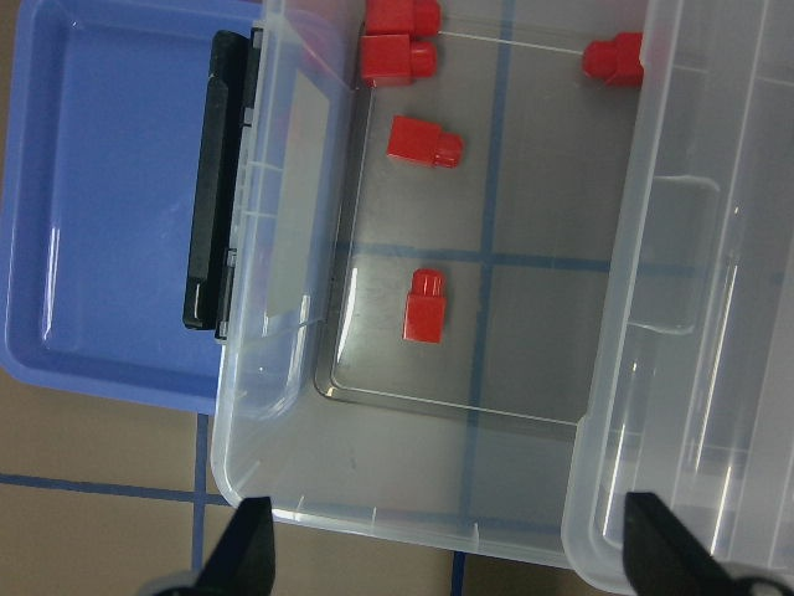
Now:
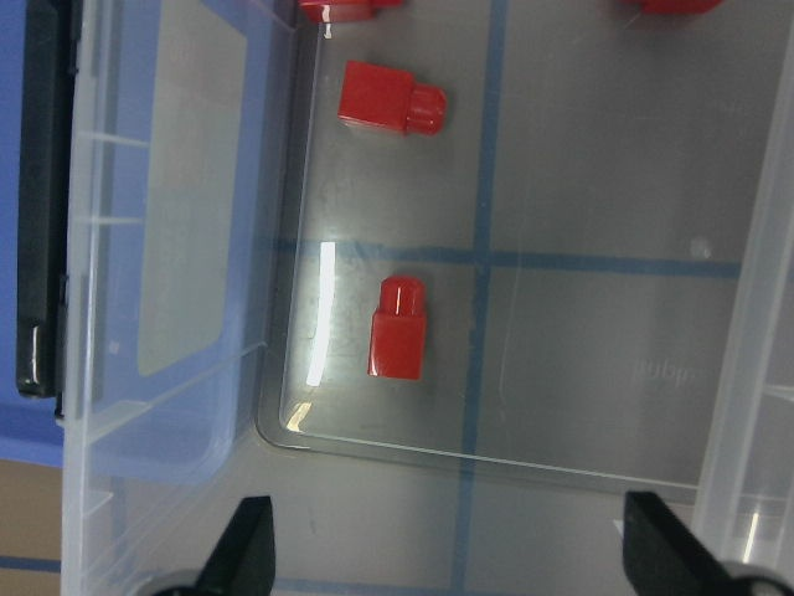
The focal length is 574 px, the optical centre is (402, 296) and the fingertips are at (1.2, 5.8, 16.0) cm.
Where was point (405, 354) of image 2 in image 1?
[430, 324]
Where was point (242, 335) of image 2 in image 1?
[310, 309]
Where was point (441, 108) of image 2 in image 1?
[459, 149]
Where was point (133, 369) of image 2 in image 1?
[260, 313]
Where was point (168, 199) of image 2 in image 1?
[287, 205]
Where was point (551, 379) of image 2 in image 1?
[537, 350]
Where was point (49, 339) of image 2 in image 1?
[207, 292]
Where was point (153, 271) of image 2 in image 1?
[274, 250]
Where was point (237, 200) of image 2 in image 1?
[316, 210]
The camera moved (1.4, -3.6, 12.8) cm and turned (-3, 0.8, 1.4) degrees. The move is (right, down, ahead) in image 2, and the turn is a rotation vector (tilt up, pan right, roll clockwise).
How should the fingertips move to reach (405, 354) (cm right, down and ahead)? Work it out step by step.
Same point in image 1: (430, 324)
Lens distortion: small
Without the rotation = (430, 324) rotated by (3, -0.8, -1.4) degrees = (422, 293)
Disparity in y = 293 - 354 = -61 px
Pixels from centre = 293 - 296 = -3 px
Depth = (focal length * move down - pixels from centre * move ahead) / disparity = (574 * (-3.6) - (-3) * 12.8) / (-61) = (-2066.4 - (-38.4)) / (-61) = -2028 / (-61) = 33.2 cm
Right of the camera = (x - centre x) * depth / focal length = (405 - 402) * 33.2 / 574 = 0.2 cm
Down from the camera = (y - centre y) * depth / focal length = (354 - 296) * 33.2 / 574 = 3.4 cm
From the fingertips = (right, down, depth) - fingertips = (0.2, 3.4, 33.2) - (1.2, 5.8, 16.0) = (-1.0, -2.4, 17.2) cm
Would the fingertips close on that exact spot? no
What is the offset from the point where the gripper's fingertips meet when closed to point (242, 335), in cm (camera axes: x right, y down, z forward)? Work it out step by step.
Same point in image 1: (310, 309)
Lens distortion: small
Without the rotation = (310, 309) rotated by (3, -0.8, -1.4) degrees = (302, 281)
Disparity in x = 302 - 242 = 60 px
Pixels from centre = 302 - 402 = -100 px
Depth = (focal length * move right - pixels from centre * move ahead) / disparity = (574 * 1.4 - (-100) * 12.8) / 60 = (803.6 - (-1280)) / 60 = 2083.6 / 60 = 34.7 cm
Right of the camera = (x - centre x) * depth / focal length = (242 - 402) * 34.7 / 574 = -9.7 cm
Down from the camera = (y - centre y) * depth / focal length = (335 - 296) * 34.7 / 574 = 2.4 cm
From the fingertips = (right, down, depth) - fingertips = (-9.7, 2.4, 34.7) - (1.2, 5.8, 16.0) = (-10.9, -3.4, 18.7) cm
Would the fingertips close on that exact spot? no
